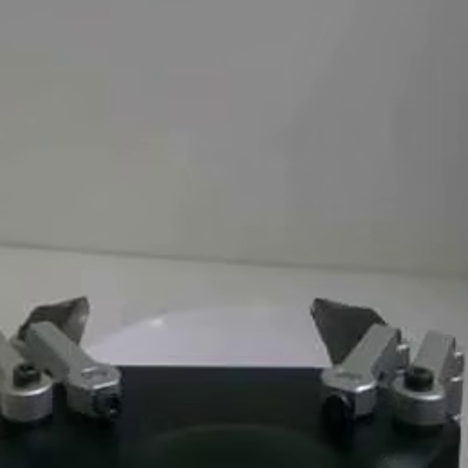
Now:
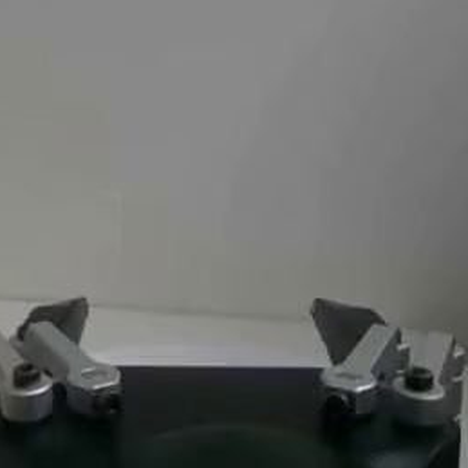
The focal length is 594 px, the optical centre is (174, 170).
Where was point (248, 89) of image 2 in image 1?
[317, 31]
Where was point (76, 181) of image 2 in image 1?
[136, 134]
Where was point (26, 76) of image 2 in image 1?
[80, 25]
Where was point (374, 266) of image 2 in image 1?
[452, 217]
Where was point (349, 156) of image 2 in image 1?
[428, 101]
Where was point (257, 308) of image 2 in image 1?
[325, 260]
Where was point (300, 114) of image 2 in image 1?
[375, 57]
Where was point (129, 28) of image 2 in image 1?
out of view
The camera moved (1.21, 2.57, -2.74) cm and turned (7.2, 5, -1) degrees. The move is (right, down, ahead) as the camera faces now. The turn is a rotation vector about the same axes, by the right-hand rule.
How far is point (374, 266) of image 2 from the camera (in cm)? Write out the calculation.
Match in image 1: (452, 217)
Lens distortion: small
Corrected for the turn = (452, 217) rotated by (-7.2, -5, 1) degrees = (394, 295)
Disparity in y = 295 − 266 = 29 px
Pixels from centre = 295 − 170 = 125 px
Depth = (focal length × move down − pixels from centre × move ahead) / disparity = (594 × 2.57 − 125 × (-2.74)) / 29 = (1526.58 − (-342.5)) / 29 = 1869.08 / 29 = 64.5 cm
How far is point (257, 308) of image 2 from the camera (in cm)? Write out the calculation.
Match in image 1: (325, 260)
Lens distortion: small
Corrected for the turn = (325, 260) rotated by (-7.2, -5, 1) degrees = (272, 338)
Disparity in y = 338 − 308 = 30 px
Pixels from centre = 338 − 170 = 168 px
Depth = (focal length × move down − pixels from centre × move ahead) / disparity = (594 × 2.57 − 168 × (-2.74)) / 30 = (1526.58 − (-460.32)) / 30 = 1986.9 / 30 = 66.2 cm
